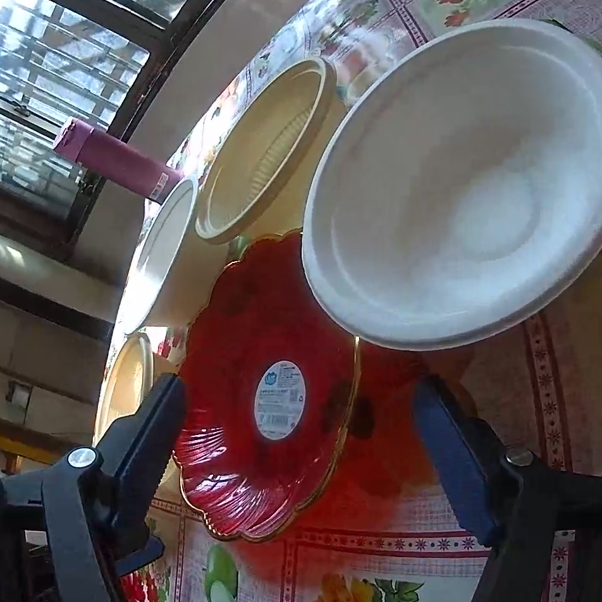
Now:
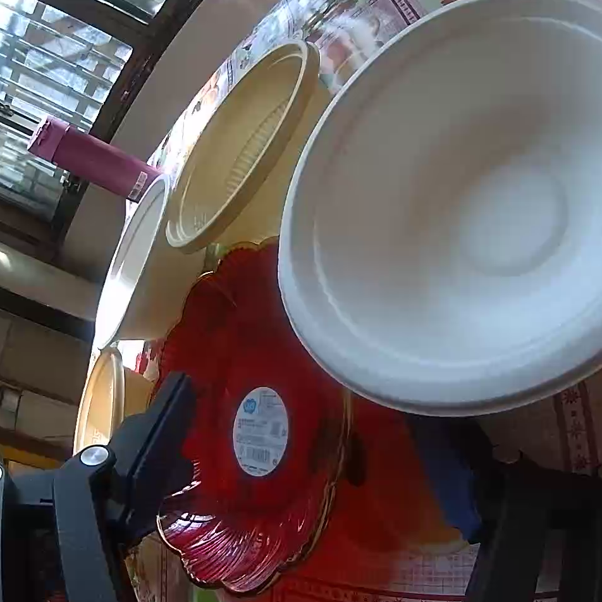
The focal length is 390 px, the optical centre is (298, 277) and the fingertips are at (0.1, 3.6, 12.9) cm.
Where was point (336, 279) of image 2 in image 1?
[351, 261]
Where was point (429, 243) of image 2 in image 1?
[429, 233]
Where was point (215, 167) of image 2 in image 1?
[240, 169]
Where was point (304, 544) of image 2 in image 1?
[314, 495]
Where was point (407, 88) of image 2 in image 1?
[410, 106]
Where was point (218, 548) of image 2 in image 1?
[236, 504]
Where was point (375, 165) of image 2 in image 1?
[384, 168]
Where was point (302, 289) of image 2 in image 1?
[323, 269]
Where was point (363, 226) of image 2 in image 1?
[374, 218]
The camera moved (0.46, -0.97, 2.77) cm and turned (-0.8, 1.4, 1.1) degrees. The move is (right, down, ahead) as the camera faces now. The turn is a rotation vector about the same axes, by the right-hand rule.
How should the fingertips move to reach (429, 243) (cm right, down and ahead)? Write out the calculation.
Same point in image 1: (429, 233)
Lens distortion: small
Without the rotation = (429, 233) rotated by (0.8, -1.4, -1.1) degrees = (418, 225)
Shift in y = 225 − 243 = -18 px
Pixels from centre = 225 − 277 = -52 px
Depth = (focal length × move down − pixels from centre × move ahead) ÷ shift = (390 × (-0.97) − (-52) × 2.77) ÷ (-18) = (-378.3 − (-144.04)) ÷ (-18) = -234.26 ÷ (-18) = 13.0 cm
Right of the camera ≈ 4.6 cm
Down from the camera ≈ -1.2 cm
Offset = (right, down, depth) − fingertips = (4.6, -1.2, 13.0) − (0.1, 3.6, 12.9) = (4.5, -4.8, 0.1) cm
Between the fingers? no
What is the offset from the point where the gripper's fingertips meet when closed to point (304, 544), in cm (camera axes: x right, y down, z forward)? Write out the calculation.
Same point in image 1: (314, 495)
Lens distortion: too large to triangulate
Estimated depth ≈ 12.0 cm
Right of the camera ≈ 0.2 cm
Down from the camera ≈ 9.9 cm
Offset = (right, down, depth) − fingertips = (0.2, 9.9, 12.0) − (0.1, 3.6, 12.9) = (0.1, 6.3, -0.9) cm
Between the fingers? no
